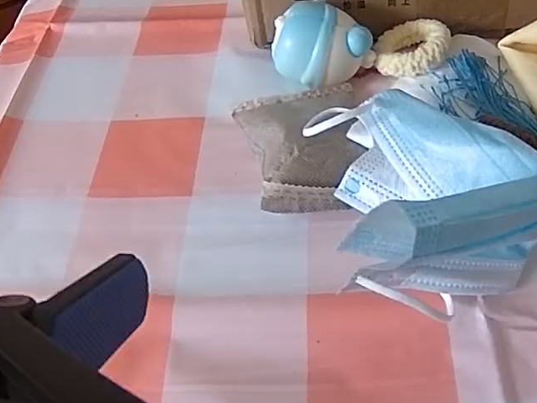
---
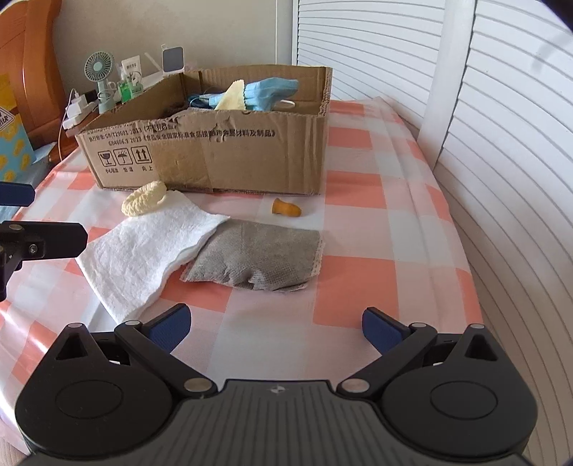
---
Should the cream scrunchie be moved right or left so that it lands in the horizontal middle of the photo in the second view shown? right
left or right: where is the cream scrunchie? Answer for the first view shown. right
